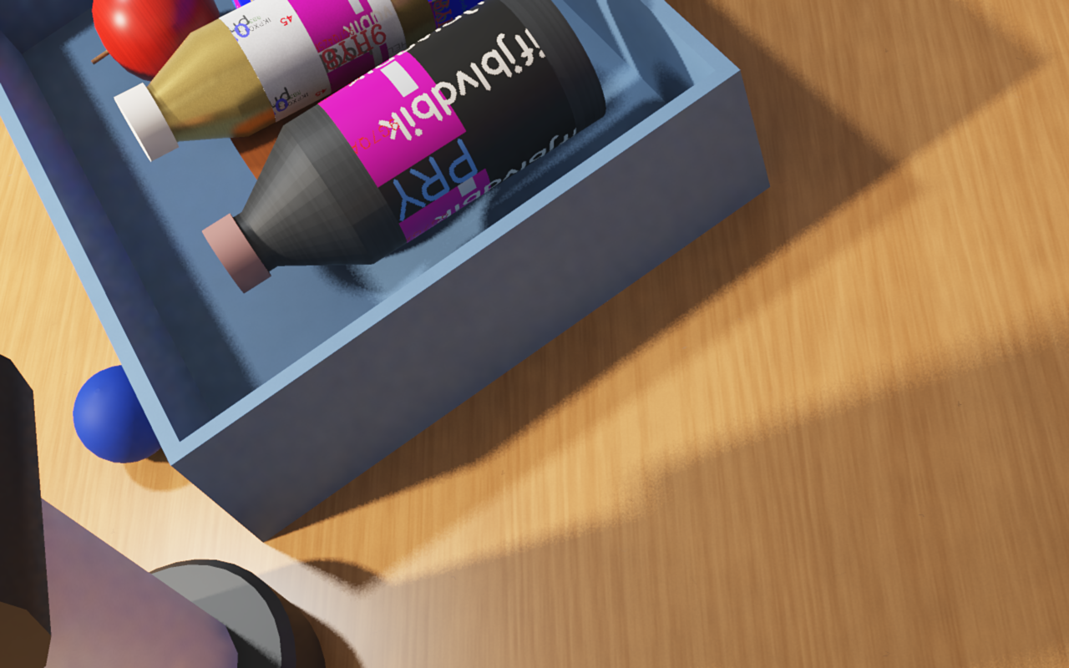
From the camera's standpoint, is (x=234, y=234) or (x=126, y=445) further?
(x=126, y=445)

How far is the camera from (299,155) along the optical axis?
20.66 inches

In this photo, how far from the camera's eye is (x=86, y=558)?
419 millimetres

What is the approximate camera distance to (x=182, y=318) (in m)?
0.64

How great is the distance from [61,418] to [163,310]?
0.223 ft

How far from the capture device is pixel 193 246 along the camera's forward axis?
0.66 metres

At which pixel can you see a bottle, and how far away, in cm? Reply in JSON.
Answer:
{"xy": [413, 141], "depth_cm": 52.5}

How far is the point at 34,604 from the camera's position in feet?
1.19

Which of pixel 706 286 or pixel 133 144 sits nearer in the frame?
pixel 706 286

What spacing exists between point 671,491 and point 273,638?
0.16m

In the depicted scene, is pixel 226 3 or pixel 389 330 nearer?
pixel 389 330

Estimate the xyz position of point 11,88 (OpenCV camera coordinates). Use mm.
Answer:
(-257, -121, 671)

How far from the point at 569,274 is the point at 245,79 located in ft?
0.51

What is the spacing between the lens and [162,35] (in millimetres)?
678

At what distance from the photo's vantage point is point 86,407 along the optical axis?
0.57m

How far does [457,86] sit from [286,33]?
0.277 feet

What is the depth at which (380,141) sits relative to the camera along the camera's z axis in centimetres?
52.3

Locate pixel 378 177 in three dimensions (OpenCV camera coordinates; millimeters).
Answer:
(-60, -60, 524)
